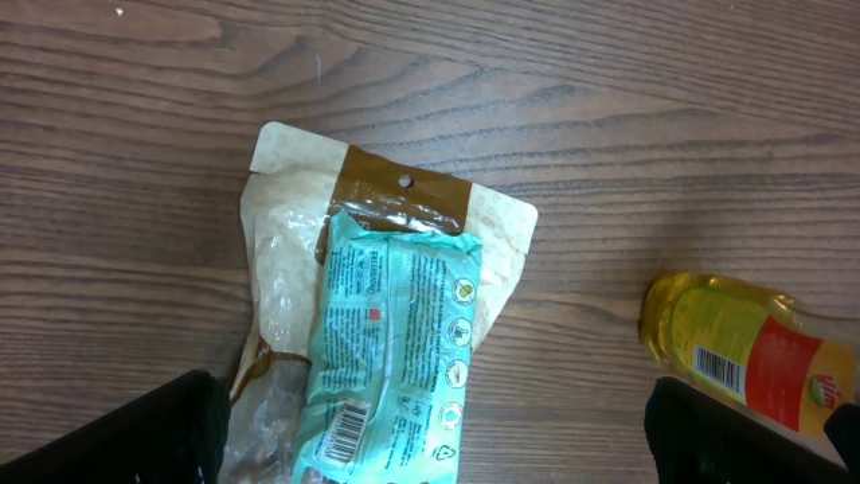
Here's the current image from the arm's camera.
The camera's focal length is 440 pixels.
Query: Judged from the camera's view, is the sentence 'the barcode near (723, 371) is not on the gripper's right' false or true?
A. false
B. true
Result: A
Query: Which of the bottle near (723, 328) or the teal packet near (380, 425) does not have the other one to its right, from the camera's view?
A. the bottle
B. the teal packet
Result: A
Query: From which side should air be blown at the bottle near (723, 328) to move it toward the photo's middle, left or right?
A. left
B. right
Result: B
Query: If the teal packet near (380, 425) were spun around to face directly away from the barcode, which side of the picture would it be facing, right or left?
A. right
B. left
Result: B
